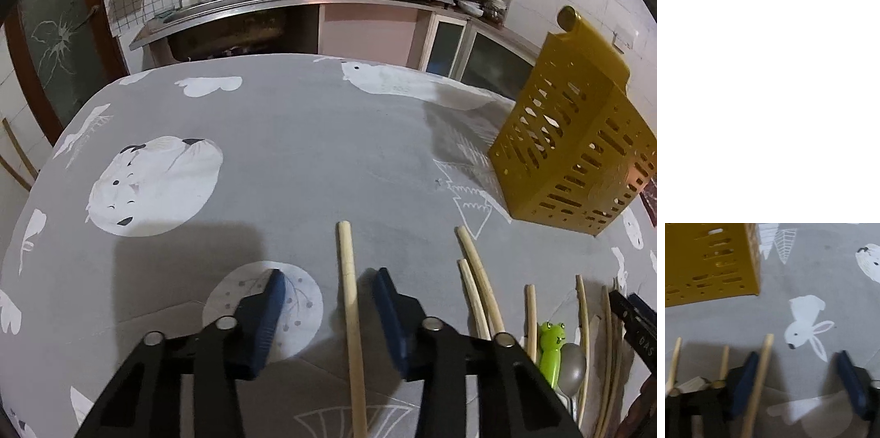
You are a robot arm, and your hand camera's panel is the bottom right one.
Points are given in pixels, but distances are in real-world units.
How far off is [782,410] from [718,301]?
122mm

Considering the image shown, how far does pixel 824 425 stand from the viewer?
0.095 m

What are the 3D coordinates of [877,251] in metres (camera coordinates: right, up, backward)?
(0.152, 0.114, -0.177)

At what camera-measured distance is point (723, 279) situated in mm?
143

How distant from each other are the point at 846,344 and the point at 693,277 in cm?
15.2

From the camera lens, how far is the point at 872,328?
4.89 inches

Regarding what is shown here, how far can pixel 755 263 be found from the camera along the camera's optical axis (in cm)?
14.2

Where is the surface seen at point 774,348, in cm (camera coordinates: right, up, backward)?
(0.1, -1.4, -12.9)

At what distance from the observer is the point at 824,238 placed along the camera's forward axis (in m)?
0.197

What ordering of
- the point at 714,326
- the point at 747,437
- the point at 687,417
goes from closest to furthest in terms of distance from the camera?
1. the point at 687,417
2. the point at 747,437
3. the point at 714,326

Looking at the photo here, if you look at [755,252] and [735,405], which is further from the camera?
[755,252]

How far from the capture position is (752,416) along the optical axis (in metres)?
0.104

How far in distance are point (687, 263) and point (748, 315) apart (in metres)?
0.076

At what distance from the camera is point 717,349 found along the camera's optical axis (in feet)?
0.443

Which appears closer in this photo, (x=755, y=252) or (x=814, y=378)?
(x=814, y=378)

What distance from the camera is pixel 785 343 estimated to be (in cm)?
13.0

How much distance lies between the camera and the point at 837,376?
111 mm

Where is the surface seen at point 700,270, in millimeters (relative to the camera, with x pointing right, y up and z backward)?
(-69, 53, -131)

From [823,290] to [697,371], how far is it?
0.465 ft

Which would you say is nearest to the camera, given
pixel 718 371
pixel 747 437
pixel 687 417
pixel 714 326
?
pixel 687 417

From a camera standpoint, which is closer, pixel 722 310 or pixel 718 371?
pixel 718 371

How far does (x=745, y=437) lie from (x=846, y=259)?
0.701 feet

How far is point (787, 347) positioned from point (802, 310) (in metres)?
0.038
